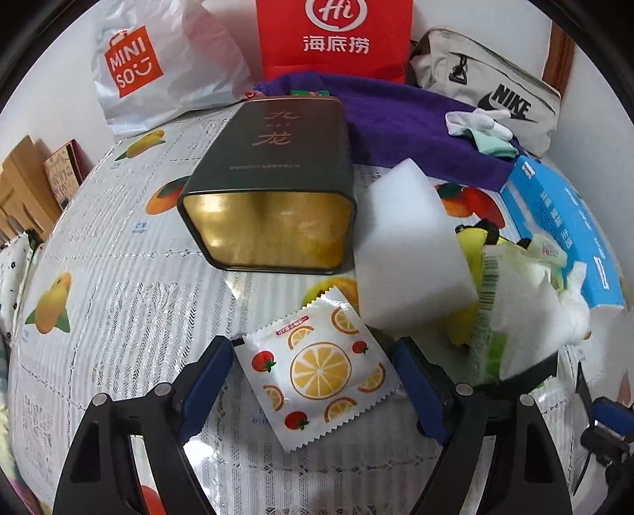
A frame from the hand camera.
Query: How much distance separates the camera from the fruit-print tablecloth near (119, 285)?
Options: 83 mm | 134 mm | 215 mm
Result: 134 mm
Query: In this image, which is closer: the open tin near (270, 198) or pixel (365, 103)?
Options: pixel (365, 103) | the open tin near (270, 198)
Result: the open tin near (270, 198)
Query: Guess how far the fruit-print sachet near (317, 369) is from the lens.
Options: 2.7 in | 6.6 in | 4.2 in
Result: 4.2 in
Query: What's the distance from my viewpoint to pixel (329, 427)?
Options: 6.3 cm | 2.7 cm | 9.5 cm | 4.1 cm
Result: 9.5 cm
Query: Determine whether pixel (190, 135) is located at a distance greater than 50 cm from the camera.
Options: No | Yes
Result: No
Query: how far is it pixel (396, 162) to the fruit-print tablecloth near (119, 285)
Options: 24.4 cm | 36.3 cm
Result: 24.4 cm
